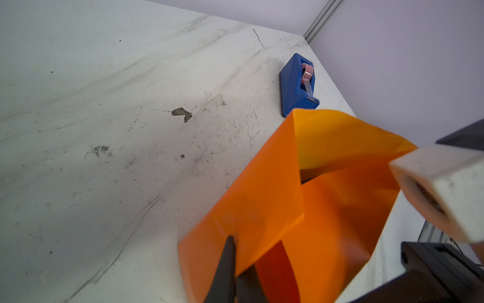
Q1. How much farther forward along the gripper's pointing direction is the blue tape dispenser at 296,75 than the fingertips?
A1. About 36.4 centimeters.

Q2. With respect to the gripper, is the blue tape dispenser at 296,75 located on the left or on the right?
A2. Right.

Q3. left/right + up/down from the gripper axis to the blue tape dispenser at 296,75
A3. Right: 14.2 centimeters, up: 5.4 centimeters.

